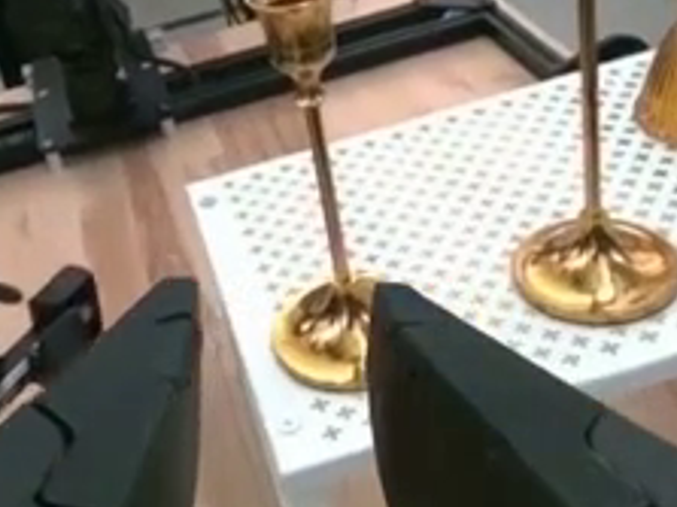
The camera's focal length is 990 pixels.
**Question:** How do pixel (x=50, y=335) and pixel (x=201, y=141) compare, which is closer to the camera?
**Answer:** Pixel (x=50, y=335) is the nearer one.

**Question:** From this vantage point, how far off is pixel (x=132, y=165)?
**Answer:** 84.3 cm, roughly.

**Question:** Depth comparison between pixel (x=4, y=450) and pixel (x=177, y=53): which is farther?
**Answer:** Pixel (x=177, y=53) is further.

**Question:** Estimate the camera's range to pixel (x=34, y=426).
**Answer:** Depth: 6.9 cm.

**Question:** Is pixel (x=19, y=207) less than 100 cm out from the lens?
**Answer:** yes

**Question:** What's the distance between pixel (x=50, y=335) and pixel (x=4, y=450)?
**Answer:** ~45.5 cm

